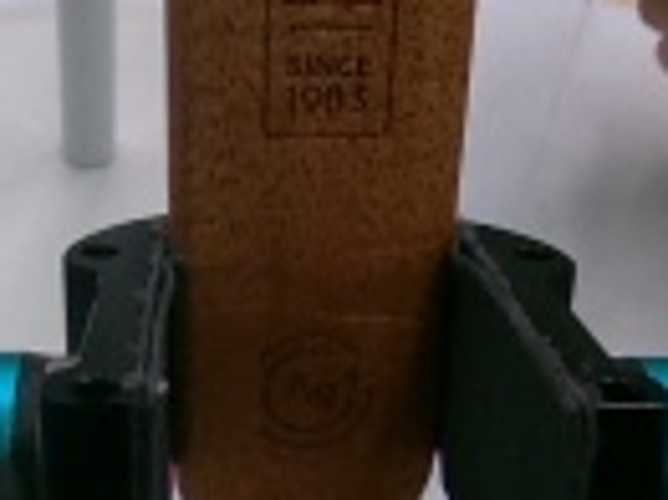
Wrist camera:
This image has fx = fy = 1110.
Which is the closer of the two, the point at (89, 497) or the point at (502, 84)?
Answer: the point at (89, 497)
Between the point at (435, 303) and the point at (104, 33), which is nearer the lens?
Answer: the point at (435, 303)
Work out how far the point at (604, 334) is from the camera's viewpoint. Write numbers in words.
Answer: fifteen inches
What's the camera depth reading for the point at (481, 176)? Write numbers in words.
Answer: seventeen inches
